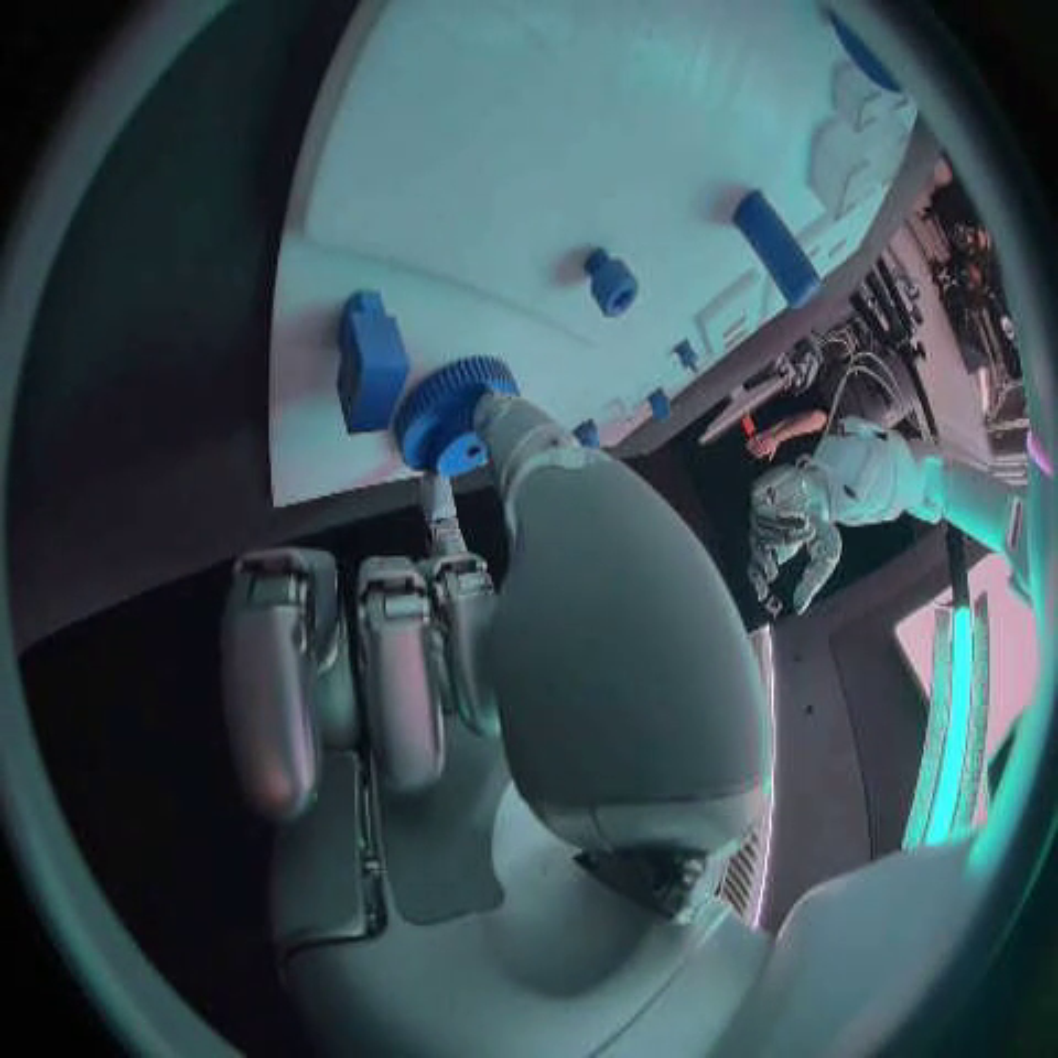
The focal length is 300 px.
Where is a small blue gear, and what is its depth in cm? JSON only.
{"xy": [435, 419], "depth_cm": 11.9}
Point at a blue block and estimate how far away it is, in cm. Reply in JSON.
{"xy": [373, 364], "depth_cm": 5.8}
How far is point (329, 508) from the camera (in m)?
0.157
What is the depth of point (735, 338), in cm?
21.6
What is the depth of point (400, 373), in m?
0.064
